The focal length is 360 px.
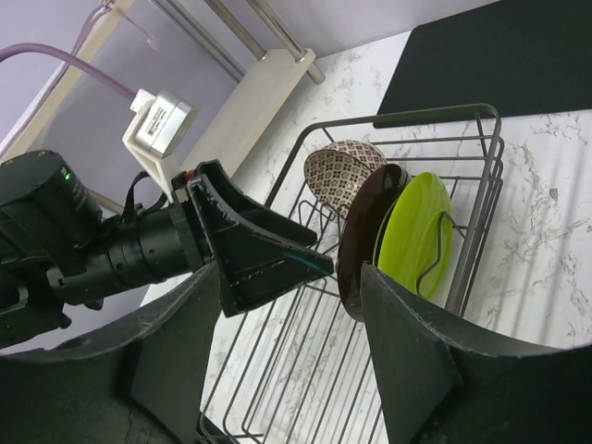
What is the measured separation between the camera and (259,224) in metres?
0.329

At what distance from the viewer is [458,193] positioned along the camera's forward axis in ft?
1.396

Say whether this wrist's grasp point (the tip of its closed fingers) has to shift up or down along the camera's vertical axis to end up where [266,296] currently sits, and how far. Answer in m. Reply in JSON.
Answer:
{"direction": "down", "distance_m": 0.033}

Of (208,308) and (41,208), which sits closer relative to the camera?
(208,308)

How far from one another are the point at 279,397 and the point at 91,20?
569 millimetres

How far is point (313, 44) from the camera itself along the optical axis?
0.760 m

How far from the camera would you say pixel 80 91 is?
0.732 meters

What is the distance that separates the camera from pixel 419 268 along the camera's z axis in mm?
304

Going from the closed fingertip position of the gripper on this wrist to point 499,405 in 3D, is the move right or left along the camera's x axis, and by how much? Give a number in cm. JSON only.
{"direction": "right", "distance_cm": 3.3}

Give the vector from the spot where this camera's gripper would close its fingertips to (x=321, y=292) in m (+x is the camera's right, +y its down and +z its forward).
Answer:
(0.038, 0.073, 0.337)

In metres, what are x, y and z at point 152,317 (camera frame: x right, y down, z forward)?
(-0.036, 0.024, 0.091)

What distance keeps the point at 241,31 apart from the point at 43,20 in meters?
0.370

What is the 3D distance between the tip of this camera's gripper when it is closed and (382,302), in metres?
0.048

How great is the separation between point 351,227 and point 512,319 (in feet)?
0.586

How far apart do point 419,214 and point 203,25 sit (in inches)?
30.53

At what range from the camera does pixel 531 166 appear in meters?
0.385

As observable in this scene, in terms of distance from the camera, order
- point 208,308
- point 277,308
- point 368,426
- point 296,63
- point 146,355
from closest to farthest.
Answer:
point 146,355 → point 208,308 → point 368,426 → point 277,308 → point 296,63

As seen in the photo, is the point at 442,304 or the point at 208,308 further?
the point at 442,304

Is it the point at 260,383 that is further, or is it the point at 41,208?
the point at 260,383

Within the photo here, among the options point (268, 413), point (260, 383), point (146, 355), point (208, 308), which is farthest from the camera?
point (260, 383)

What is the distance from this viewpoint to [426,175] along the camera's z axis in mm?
316

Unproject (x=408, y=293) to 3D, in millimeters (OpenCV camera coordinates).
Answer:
(34, 21, 109)

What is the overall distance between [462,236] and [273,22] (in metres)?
0.491

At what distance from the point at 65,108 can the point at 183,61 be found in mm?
288

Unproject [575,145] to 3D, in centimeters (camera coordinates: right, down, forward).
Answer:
(28.8, -7.9, 36.7)

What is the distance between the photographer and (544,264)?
0.336m

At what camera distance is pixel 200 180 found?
230 mm
